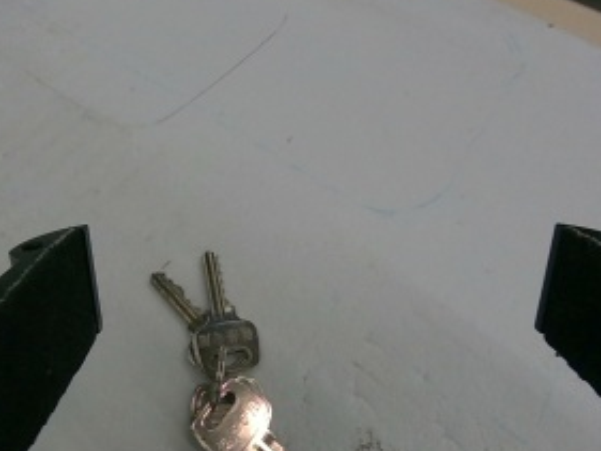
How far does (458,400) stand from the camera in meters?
0.173

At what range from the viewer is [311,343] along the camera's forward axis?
0.581 feet

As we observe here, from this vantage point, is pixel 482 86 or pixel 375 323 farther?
pixel 482 86

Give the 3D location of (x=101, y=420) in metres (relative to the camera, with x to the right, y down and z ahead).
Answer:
(-0.068, 0.066, 0.153)

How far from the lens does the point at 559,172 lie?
239 millimetres

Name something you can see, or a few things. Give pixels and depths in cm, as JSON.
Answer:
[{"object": "keys", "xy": [225, 379], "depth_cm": 16.1}]

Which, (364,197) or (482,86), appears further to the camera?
(482,86)

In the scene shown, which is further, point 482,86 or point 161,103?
point 482,86

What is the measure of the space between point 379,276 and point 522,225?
75 mm

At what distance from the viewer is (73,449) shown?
0.484 feet

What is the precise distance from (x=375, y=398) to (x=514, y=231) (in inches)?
4.02

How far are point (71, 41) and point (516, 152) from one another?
245 mm

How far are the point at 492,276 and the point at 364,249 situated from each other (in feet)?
0.180

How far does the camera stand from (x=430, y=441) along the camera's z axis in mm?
165

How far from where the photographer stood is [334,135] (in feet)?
0.767

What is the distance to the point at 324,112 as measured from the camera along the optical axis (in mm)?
241

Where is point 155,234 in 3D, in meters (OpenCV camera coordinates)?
(-0.061, 0.004, 0.192)

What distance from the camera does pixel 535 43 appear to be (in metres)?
0.295
